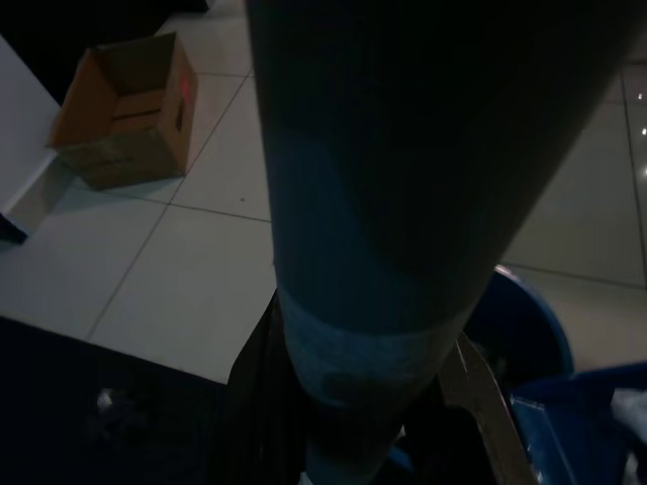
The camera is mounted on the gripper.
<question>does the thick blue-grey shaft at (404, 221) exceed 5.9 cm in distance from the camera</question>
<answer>No</answer>
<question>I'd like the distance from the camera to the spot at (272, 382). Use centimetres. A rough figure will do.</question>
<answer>7 cm</answer>
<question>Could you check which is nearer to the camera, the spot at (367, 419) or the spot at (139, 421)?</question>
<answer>The spot at (367, 419)</answer>
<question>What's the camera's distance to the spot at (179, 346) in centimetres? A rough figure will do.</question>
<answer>85 cm</answer>
